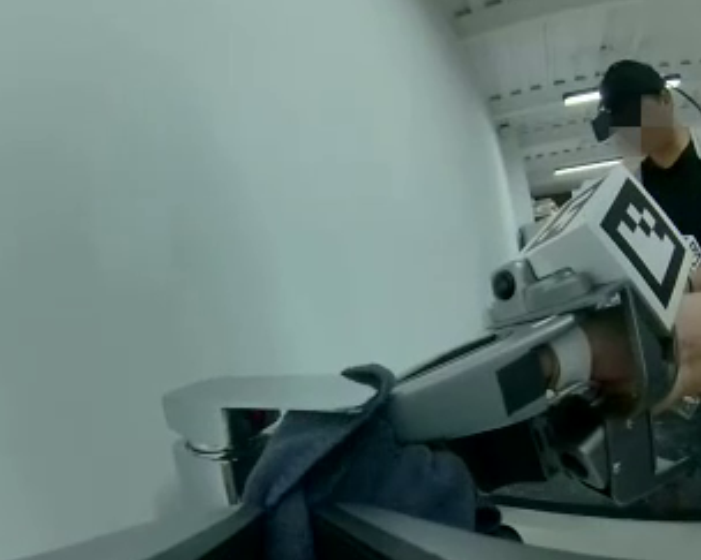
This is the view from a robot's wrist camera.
Input: Is pixel (49, 139) less than 7.4 centimeters out from the lens? Answer yes or no.
Output: No
Input: Could you figure out which of pixel (372, 222) and pixel (88, 102) is farther away?
Output: pixel (372, 222)
Input: Where along the depth axis is pixel (250, 314), counting from the camera? (Unit: cm) Digits only.
Output: 25.7
Input: From the camera's point of view, is pixel (529, 199) or pixel (107, 229) farther away?
Output: pixel (529, 199)
Input: How far off is pixel (95, 351) from whoever took this picture? (Unit: cm) Digits only.
Output: 14.7
